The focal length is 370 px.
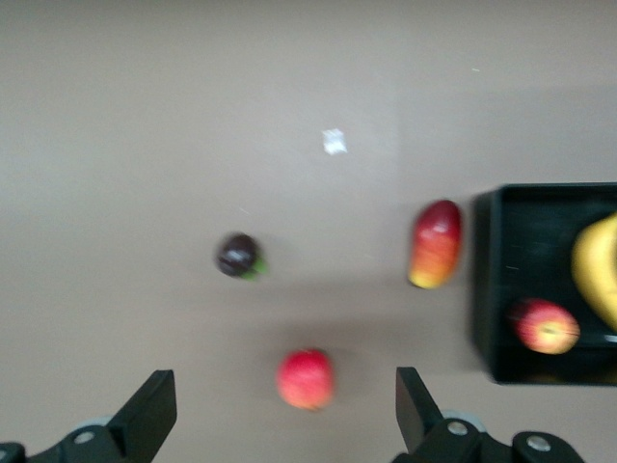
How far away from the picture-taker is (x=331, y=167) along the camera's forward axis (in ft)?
1.741

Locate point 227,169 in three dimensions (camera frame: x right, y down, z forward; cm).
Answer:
(-12.3, -9.6, 54.3)

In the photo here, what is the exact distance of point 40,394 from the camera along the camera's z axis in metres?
0.606

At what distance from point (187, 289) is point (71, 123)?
0.990ft

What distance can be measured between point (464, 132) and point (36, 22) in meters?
0.635

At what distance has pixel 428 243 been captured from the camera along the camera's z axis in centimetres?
48.7

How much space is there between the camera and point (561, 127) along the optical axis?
504 mm

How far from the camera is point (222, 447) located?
59.2cm

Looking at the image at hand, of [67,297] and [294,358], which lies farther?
[67,297]

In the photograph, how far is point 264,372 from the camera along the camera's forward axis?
0.572 m

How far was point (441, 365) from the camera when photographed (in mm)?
552

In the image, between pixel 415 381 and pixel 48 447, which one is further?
pixel 48 447

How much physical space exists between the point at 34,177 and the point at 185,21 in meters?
0.328

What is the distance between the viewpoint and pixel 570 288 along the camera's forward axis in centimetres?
52.7

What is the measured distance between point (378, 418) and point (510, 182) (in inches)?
15.60

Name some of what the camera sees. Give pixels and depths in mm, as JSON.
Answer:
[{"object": "tabletop", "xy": [335, 193], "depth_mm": 534}]

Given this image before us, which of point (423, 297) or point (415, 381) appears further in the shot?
point (423, 297)

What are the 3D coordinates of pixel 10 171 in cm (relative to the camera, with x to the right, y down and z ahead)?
(-46.2, -9.9, 56.8)
